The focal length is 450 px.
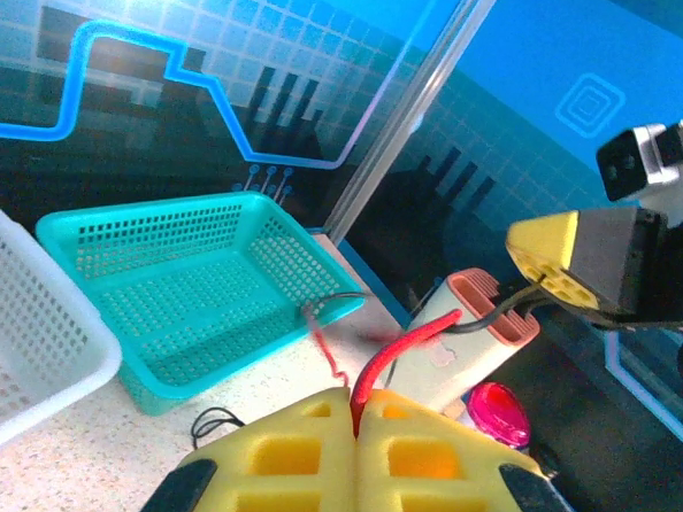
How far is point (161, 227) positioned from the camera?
1.992ft

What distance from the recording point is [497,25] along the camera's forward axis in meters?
0.724

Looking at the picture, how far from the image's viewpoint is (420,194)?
85.9 cm

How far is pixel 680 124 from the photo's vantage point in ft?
0.834

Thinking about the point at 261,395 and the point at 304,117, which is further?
the point at 304,117

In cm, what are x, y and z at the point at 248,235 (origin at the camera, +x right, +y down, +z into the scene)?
(-15.3, -3.4, 74.6)

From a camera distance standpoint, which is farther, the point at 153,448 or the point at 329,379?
the point at 329,379

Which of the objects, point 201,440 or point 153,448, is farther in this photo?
point 201,440

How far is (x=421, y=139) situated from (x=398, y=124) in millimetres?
52

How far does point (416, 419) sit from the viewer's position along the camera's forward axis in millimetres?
77

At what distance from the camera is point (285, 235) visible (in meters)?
0.721

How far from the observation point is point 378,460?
0.211 feet

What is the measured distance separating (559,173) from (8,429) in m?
0.726

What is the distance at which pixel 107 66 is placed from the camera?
497mm

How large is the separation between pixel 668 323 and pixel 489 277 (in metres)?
0.472

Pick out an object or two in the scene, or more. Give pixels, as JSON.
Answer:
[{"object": "red cable", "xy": [401, 343]}, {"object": "black cable", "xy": [501, 304]}]

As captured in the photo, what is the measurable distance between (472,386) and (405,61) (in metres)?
0.547

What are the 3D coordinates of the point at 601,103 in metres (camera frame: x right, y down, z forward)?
(0.378, -0.221, 0.635)
